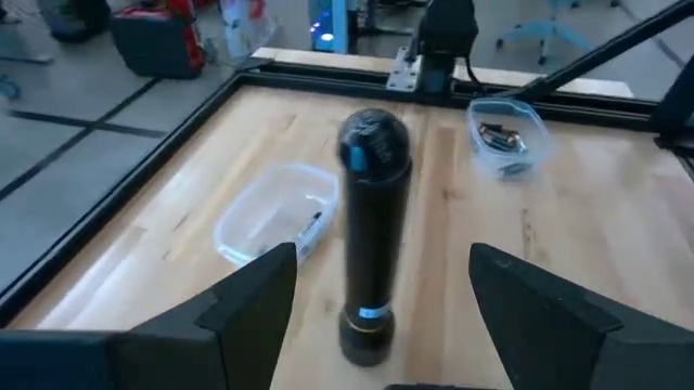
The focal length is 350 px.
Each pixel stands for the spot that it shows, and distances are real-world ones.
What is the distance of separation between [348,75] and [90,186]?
1623mm

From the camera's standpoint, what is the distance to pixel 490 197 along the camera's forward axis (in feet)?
1.483

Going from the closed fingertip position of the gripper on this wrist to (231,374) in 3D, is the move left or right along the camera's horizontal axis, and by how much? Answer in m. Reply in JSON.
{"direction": "left", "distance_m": 0.032}

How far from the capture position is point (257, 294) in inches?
2.90

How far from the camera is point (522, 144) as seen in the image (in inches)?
20.00

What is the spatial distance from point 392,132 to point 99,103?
2.716m

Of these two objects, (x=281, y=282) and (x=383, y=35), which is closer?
(x=281, y=282)

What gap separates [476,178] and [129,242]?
445 mm

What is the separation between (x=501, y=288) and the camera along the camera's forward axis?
8.7cm

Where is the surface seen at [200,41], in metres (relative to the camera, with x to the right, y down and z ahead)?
(-1.043, -1.087, 2.430)

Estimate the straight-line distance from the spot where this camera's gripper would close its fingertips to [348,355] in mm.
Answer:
227

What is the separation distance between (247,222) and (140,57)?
2643 mm

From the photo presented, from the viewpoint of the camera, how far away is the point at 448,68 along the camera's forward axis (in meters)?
0.572

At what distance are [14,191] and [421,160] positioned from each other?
206.1 cm

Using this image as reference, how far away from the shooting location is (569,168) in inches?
19.37

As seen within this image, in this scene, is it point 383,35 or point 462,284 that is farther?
point 383,35

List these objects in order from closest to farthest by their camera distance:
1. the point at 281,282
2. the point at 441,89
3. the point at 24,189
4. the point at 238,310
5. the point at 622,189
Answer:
the point at 238,310, the point at 281,282, the point at 622,189, the point at 441,89, the point at 24,189

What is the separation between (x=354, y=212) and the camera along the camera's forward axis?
18.9 centimetres

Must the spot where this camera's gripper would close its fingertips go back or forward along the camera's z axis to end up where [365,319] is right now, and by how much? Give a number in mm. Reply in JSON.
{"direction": "forward", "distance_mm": 148}

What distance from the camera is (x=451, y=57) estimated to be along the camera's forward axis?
1.826 feet

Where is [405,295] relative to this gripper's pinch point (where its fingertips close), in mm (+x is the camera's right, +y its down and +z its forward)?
(46, 81, 249)

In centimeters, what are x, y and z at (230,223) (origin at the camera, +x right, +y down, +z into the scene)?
(-14.4, 3.2, 42.5)

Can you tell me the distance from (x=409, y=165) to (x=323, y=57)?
65.9 centimetres

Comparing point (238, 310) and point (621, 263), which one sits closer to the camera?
point (238, 310)

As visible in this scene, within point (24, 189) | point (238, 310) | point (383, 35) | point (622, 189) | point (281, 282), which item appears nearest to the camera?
point (238, 310)

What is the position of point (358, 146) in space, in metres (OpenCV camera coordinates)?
(0.004, -0.024, 0.167)

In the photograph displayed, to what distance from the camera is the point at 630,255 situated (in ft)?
1.268
